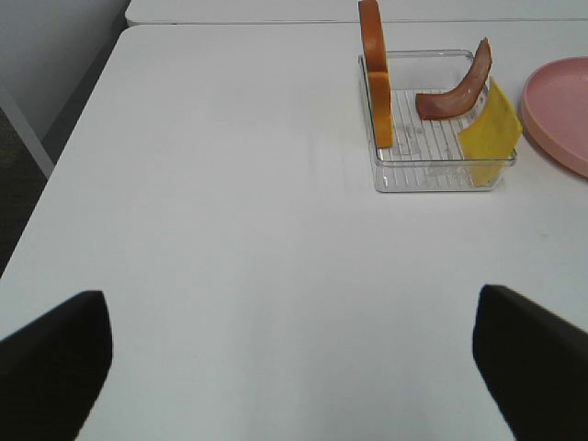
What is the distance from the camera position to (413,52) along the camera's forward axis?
56.0cm

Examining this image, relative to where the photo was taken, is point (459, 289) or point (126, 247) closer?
point (459, 289)

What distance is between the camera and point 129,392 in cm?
34.4

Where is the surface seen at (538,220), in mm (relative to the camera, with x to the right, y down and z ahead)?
(239, 20, 443)

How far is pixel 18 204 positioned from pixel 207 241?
46.60 inches

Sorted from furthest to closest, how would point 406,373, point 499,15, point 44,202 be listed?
point 499,15, point 44,202, point 406,373

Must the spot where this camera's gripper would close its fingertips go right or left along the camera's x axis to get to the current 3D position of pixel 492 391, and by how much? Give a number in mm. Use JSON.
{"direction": "right", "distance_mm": 50}

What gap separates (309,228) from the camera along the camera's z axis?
0.442 m

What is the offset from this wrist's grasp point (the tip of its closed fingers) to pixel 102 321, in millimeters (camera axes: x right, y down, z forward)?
(-48, -1, -6)

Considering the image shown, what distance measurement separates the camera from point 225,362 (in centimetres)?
35.7

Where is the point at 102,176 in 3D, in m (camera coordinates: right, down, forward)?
(-0.205, -0.025, 0.493)

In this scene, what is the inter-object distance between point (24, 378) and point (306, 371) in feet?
0.953

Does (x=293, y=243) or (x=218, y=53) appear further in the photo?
(x=218, y=53)

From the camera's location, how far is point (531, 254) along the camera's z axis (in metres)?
0.418

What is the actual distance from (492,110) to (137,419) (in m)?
0.427

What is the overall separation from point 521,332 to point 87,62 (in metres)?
0.730

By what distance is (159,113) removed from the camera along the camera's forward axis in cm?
56.1

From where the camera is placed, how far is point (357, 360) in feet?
1.166

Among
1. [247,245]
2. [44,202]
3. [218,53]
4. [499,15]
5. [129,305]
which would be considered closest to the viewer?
[129,305]

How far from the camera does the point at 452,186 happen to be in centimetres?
46.5

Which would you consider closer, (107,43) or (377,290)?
(377,290)

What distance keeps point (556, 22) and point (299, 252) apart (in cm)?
55.6

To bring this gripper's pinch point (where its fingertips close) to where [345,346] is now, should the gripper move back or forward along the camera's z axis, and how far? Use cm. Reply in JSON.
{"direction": "forward", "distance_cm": 24.2}

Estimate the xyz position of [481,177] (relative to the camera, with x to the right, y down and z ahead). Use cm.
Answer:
(18.9, -2.2, 45.5)

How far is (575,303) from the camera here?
1.262ft

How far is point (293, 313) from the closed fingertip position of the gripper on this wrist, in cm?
26.9

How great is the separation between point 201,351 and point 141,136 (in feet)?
0.917
